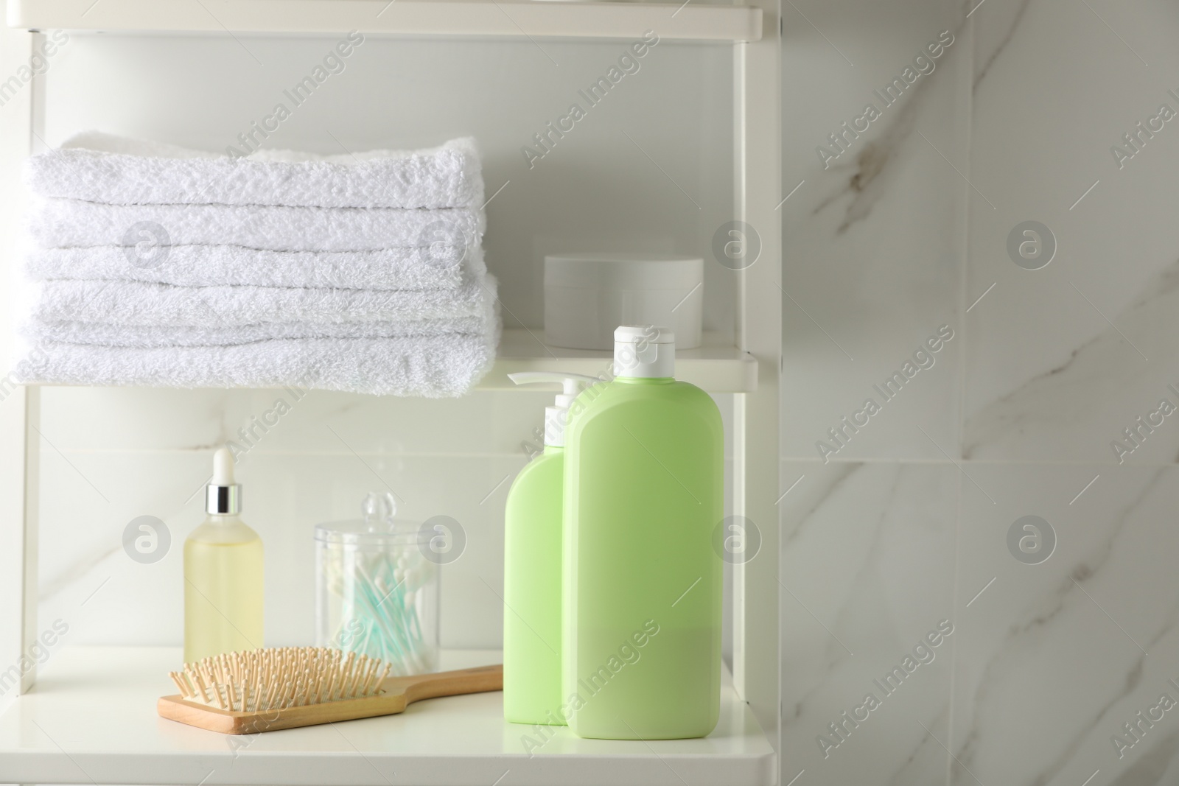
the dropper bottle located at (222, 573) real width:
48 millimetres
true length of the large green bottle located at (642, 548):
230 millimetres
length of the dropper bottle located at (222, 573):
130 millimetres
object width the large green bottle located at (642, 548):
85 millimetres
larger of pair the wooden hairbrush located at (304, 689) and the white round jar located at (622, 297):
The wooden hairbrush
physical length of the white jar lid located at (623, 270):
96 millimetres
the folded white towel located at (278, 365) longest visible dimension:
273 millimetres
